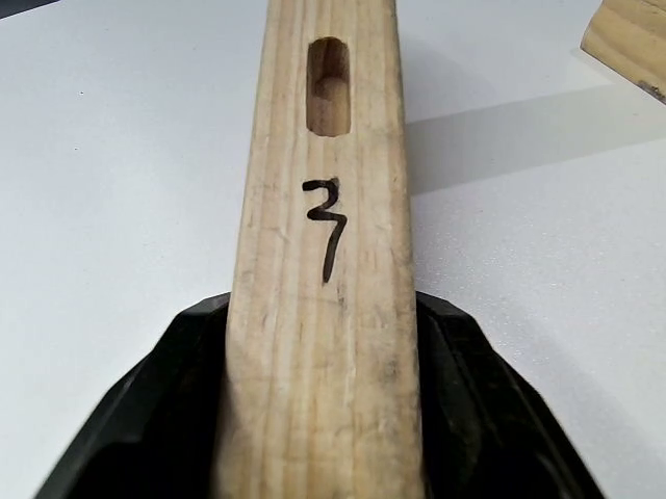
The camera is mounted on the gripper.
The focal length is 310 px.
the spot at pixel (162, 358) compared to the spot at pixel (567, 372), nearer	The spot at pixel (162, 358).
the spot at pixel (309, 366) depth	2.6 inches.
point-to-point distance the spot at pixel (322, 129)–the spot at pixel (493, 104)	3.8 inches.
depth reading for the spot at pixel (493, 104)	5.6 inches.
